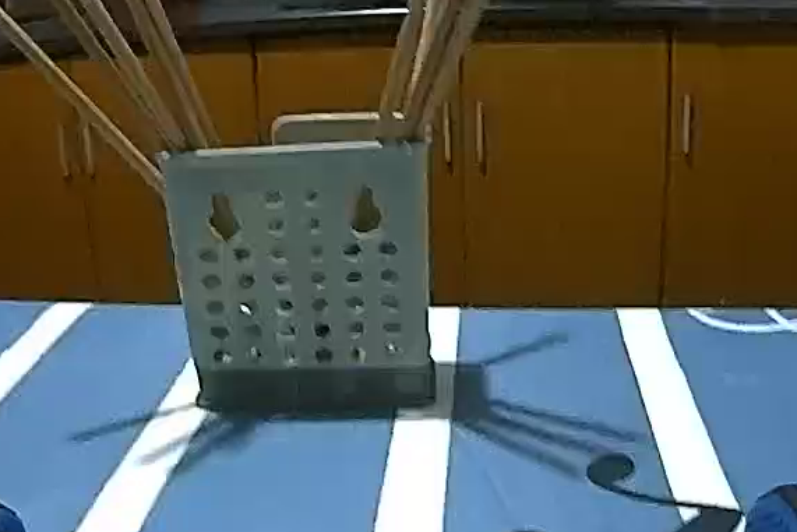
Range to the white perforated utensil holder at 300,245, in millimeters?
426 mm
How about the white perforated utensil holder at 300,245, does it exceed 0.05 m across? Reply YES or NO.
YES
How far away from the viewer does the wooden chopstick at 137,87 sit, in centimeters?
38.8 cm
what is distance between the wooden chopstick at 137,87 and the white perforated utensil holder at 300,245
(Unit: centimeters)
11.1 cm
